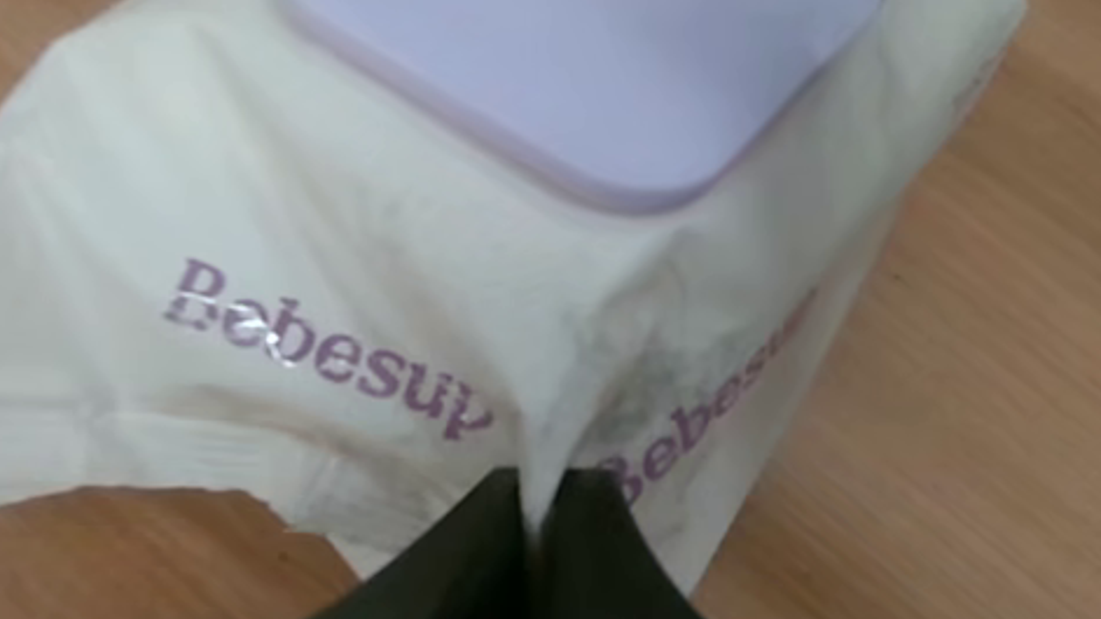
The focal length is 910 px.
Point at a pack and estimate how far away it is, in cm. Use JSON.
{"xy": [356, 248], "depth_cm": 11.9}
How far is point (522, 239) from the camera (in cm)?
11.9
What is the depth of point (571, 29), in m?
0.131
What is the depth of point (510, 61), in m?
0.125
